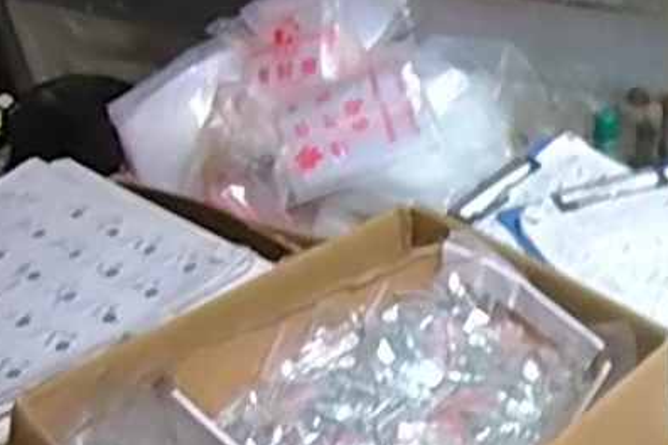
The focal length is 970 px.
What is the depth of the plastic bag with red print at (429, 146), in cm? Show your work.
Opposite edges: (286, 204), (534, 69)
Actual size ≈ 26.0 cm
Size in the image = √((534 − 286)² + (204 − 69)²) = 282 px
Depth = focal length × actual size ÷ size in the image = 970 × 26.0 ÷ 282 = 89.4 cm
